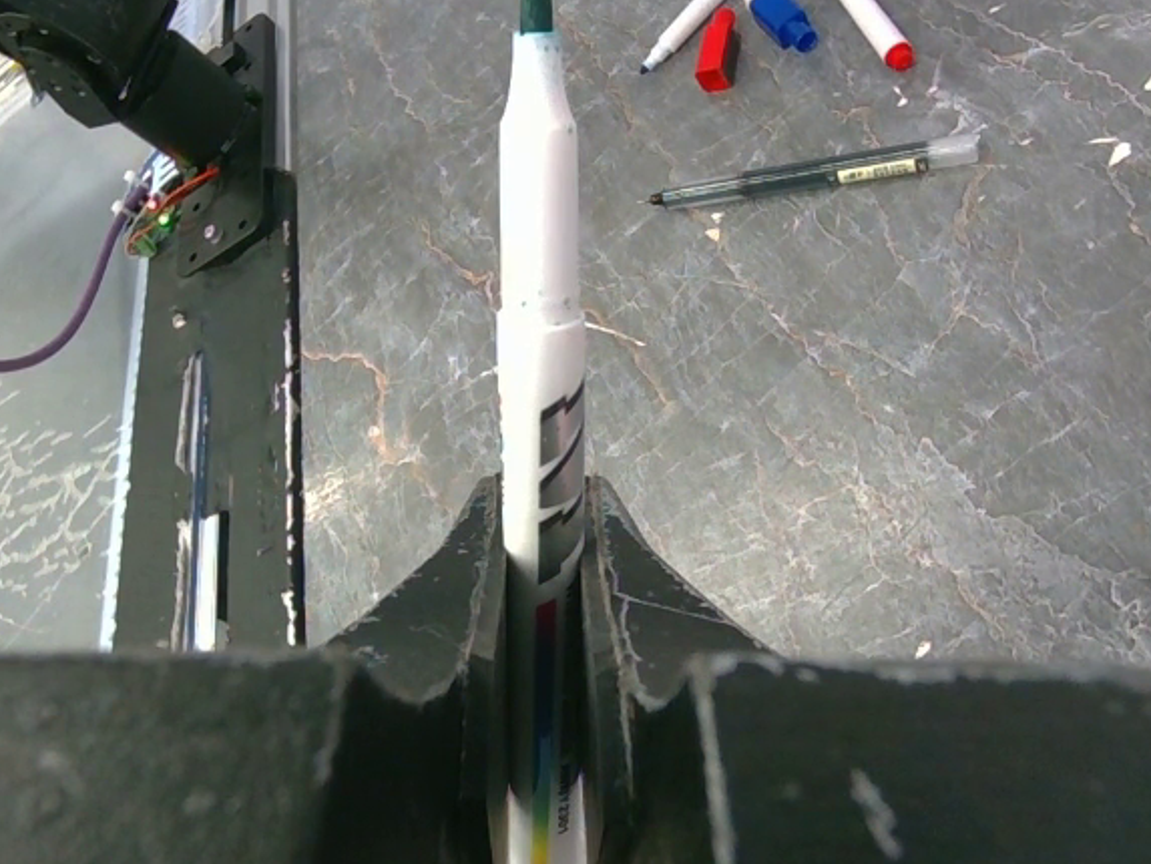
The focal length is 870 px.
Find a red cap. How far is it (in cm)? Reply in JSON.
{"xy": [720, 53], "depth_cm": 34.0}
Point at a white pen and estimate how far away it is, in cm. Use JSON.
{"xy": [541, 324], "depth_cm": 9.4}
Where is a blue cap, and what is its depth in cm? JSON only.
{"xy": [778, 13], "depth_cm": 33.3}
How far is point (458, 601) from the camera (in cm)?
9.2
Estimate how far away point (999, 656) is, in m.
0.223
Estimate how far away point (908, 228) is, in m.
0.283
